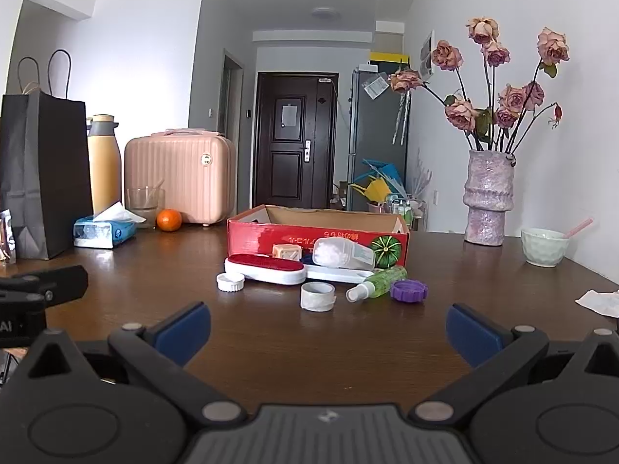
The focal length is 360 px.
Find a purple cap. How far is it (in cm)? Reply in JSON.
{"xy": [410, 291], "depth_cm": 49.2}
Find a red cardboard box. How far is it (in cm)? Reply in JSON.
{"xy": [262, 227], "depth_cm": 64.4}
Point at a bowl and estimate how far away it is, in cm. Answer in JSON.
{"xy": [543, 247], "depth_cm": 67.0}
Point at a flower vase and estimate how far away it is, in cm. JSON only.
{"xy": [492, 170], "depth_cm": 83.3}
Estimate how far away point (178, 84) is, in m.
2.902
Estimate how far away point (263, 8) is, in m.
3.729
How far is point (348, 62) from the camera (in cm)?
489.7
